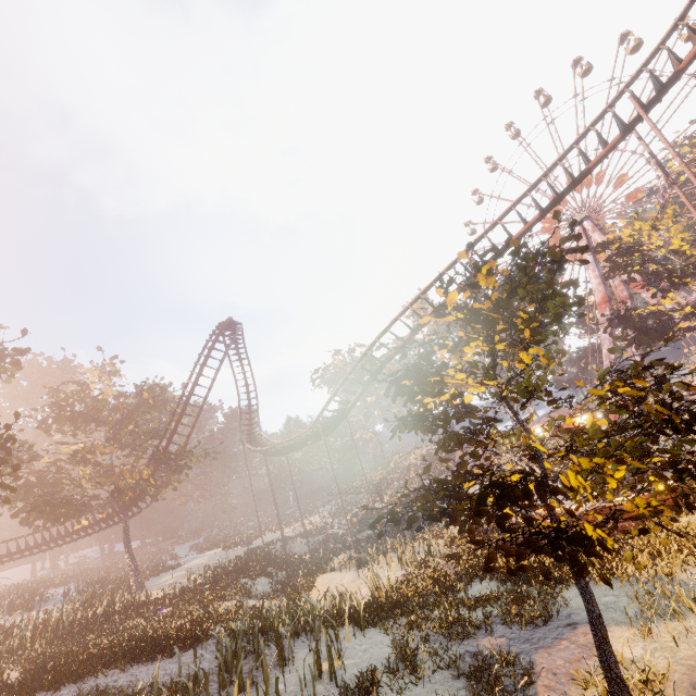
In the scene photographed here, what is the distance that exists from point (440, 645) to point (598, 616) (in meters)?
4.41

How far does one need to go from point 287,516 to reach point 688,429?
208ft

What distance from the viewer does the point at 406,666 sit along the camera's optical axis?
785 cm

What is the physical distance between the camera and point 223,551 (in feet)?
140

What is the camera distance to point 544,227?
53.6 meters

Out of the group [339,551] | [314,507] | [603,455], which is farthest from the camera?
[314,507]

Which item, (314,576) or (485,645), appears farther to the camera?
(314,576)

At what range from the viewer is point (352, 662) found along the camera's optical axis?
887cm

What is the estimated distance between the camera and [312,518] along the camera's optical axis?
4750cm

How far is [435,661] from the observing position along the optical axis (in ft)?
26.2

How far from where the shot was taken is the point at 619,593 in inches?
342

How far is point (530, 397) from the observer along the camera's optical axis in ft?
23.7

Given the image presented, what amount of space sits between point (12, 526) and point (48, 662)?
3464 inches

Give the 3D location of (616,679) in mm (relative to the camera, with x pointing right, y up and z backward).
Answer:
(4249, -5248, -5516)

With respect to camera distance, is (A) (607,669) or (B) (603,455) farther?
(A) (607,669)

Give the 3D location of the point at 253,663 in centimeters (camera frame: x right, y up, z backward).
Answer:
(-276, -926, -1020)

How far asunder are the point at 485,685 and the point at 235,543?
46.0m

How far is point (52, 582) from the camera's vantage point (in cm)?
4428

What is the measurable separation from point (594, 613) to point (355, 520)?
30.9m

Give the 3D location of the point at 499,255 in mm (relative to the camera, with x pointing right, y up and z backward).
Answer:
(2737, 1677, -6277)

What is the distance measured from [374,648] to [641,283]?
49942 mm

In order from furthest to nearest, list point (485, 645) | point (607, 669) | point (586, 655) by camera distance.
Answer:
point (485, 645) > point (586, 655) > point (607, 669)

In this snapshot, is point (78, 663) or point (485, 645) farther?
point (78, 663)
